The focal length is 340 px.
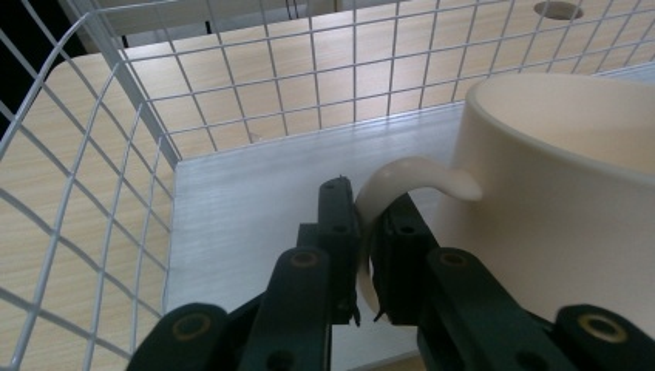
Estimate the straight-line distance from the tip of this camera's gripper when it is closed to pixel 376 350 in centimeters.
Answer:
7.5

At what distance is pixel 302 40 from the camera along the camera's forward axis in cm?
36.0

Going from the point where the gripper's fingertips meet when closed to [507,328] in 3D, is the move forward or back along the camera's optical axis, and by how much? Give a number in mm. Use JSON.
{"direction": "back", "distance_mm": 60}

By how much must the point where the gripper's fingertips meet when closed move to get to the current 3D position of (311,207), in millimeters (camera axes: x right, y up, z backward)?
(-19, -7, -86)

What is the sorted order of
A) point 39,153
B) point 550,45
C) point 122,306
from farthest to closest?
point 550,45 → point 39,153 → point 122,306

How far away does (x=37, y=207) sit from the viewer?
0.741 ft

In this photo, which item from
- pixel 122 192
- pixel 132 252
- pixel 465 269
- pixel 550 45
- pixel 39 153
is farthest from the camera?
pixel 550 45

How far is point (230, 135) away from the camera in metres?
0.26

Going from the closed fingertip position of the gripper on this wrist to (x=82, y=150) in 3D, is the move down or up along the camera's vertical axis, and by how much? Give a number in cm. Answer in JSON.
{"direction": "up", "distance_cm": 2.0}

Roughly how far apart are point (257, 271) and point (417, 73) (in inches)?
9.04

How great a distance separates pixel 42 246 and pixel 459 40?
0.39 m

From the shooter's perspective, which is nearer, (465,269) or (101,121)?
(465,269)

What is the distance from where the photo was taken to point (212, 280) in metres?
0.17

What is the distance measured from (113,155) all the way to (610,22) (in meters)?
0.50

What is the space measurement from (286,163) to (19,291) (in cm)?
16.9

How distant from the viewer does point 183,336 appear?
0.05 metres

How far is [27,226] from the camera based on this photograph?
0.709ft

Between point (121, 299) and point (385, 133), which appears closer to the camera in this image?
point (121, 299)

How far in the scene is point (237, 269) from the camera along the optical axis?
175mm

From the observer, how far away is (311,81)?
0.31m

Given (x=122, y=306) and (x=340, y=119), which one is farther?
(x=340, y=119)

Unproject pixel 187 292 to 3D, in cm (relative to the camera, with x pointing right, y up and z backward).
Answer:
(-7.0, -5.5, -16.8)

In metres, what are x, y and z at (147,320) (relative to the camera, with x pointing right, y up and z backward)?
(-0.088, -0.067, -0.165)

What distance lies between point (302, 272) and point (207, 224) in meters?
0.14

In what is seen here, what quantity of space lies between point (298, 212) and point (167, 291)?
80mm

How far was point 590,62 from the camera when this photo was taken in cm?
30.1

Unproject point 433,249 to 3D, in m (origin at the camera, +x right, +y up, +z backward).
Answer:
(0.024, -0.015, -0.076)
